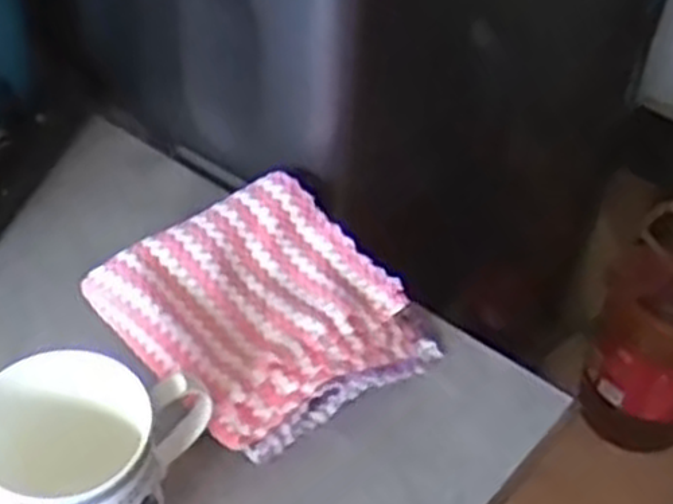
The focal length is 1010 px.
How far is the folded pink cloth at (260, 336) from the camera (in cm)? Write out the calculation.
Edges: (80, 286), (441, 356)
Actual size ~ 21.9 cm
Size in pixels = sqrt((441 - 80)**2 + (356 - 286)**2) = 368 px
Depth = focal length * actual size / size in pixels = 1010 * 21.9 / 368 = 60.1 cm
